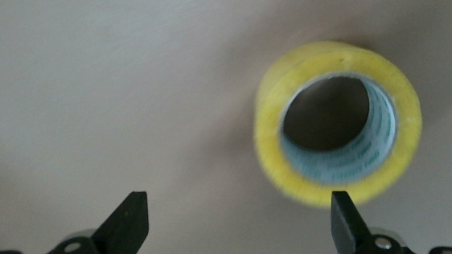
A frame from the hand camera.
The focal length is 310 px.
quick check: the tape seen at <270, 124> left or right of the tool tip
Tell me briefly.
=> I'm going with right.
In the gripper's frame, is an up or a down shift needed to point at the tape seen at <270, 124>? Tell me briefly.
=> Go up.
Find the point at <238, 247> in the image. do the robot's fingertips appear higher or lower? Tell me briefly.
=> The robot's fingertips are higher in the image.
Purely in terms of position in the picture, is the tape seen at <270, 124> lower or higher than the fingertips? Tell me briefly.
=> The tape seen at <270, 124> is higher in the picture.
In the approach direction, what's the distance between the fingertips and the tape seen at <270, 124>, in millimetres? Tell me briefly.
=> 26 millimeters or so.
